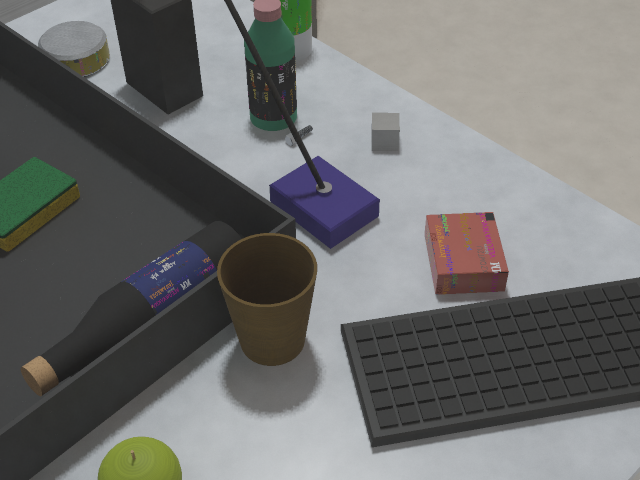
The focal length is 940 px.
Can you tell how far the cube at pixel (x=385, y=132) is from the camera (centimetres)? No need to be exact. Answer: 106 cm
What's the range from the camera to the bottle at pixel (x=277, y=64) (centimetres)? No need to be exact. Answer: 104 cm
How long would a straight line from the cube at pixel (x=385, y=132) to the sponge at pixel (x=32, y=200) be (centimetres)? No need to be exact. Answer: 39 cm
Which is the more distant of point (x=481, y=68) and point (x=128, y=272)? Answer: Point (x=481, y=68)
